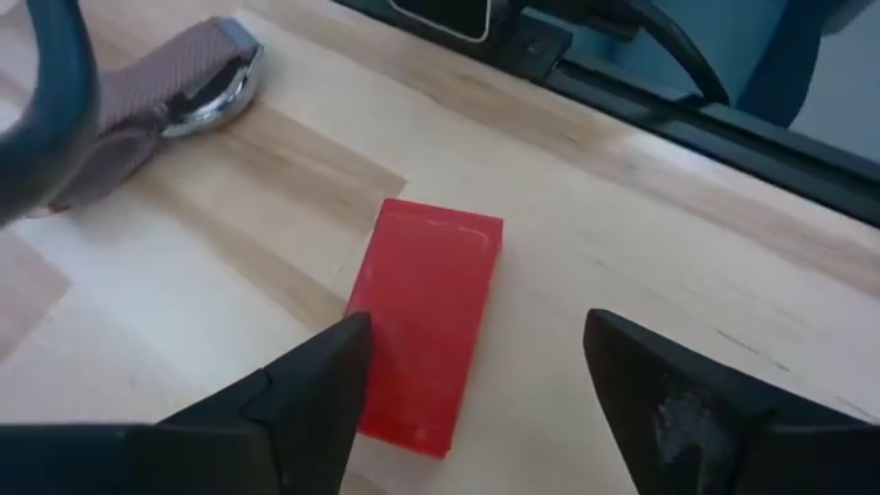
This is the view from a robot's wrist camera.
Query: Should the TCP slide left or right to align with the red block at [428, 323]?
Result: Left.
